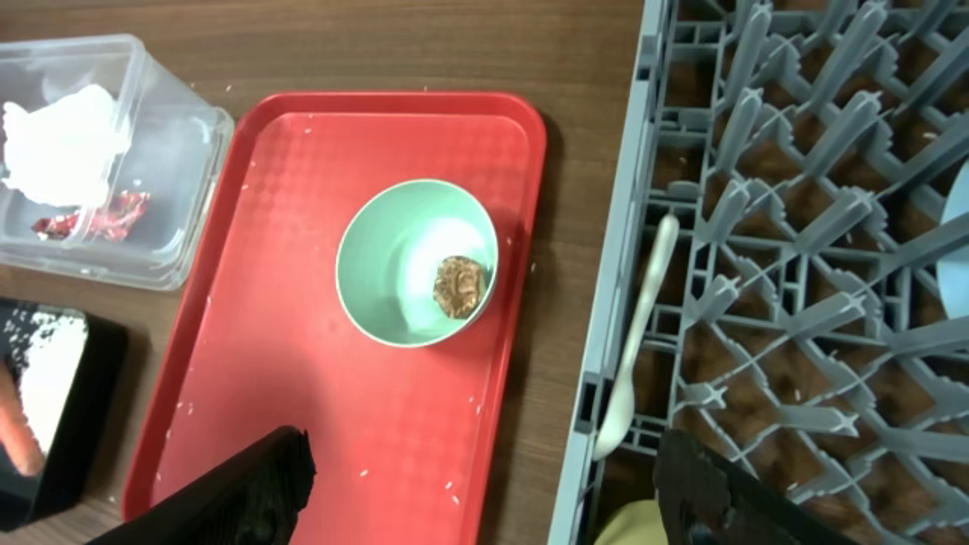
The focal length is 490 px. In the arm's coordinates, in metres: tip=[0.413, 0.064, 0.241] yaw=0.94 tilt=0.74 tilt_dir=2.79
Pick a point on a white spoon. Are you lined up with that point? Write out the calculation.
White spoon: at (616, 423)
Spot straight below the gripper: (573, 422)
Offset right in the image ≈ 0.028 m
Offset up in the image ≈ 0.001 m
Image right, in the arm's axes = (cos(yaw), sin(yaw)) = (cos(0.94), sin(0.94)) = (0.590, 0.808)
Image up, in the arm's axes = (-sin(yaw), cos(yaw)) = (-0.808, 0.590)
Move = offset right × image right + offset up × image up = 0.028 × (0.590, 0.808) + 0.001 × (-0.808, 0.590) = (0.016, 0.023) m
New position = tip + move = (0.413, 0.064) + (0.016, 0.023) = (0.429, 0.087) m
Distance to move = √(0.016² + 0.023²) = 0.028 m
Lined up (within 0.02 m)? 0.028 ≥ 0.02, so no
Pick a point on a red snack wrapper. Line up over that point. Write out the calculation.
Red snack wrapper: at (115, 218)
Spot straight below the gripper: (573, 422)
Offset right in the image ≈ -0.353 m
Offset up in the image ≈ 0.154 m
Image right, in the arm's axes = (cos(yaw), sin(yaw)) = (cos(0.94), sin(0.94)) = (0.590, 0.808)
Image up, in the arm's axes = (-sin(yaw), cos(yaw)) = (-0.808, 0.590)
Move = offset right × image right + offset up × image up = -0.353 × (0.590, 0.808) + 0.154 × (-0.808, 0.590) = (-0.333, -0.194) m
New position = tip + move = (0.413, 0.064) + (-0.333, -0.194) = (0.080, -0.130) m
Distance to move = √((-0.333)² + (-0.194)²) = 0.385 m
Already lined up (within 0.02 m)? 0.385 ≥ 0.02, so no
